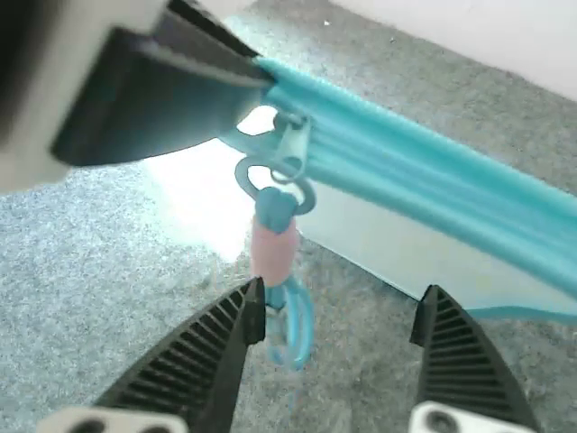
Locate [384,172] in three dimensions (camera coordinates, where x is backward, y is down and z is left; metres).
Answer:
(-0.121, -0.013, -0.026)

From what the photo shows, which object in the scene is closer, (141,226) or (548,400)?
(548,400)

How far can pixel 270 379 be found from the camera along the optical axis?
26.3 centimetres

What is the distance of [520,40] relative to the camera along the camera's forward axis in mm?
396

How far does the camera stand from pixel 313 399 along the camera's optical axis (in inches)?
9.91

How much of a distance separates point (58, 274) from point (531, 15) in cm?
47.5

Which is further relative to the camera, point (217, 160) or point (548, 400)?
point (217, 160)

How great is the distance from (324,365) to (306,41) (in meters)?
0.394

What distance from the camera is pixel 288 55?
1.601 ft

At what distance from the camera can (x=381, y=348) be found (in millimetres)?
265

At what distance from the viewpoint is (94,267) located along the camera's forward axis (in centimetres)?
33.2

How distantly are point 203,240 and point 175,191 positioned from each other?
65mm

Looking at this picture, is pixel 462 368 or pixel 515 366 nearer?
pixel 462 368

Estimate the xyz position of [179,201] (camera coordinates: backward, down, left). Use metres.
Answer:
(-0.361, -0.014, 0.103)

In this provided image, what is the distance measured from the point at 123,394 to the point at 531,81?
0.456 meters

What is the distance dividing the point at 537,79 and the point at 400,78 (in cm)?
13.2

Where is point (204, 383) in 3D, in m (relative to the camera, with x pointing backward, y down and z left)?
(-0.088, 0.036, 0.020)

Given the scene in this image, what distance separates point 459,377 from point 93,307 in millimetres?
295

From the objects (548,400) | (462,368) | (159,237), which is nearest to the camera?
(462,368)

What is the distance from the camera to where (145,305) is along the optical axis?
1.003ft

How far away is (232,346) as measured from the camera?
0.105 metres

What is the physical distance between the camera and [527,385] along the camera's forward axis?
0.241 meters

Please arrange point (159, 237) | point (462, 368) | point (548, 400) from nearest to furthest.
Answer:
point (462, 368), point (548, 400), point (159, 237)
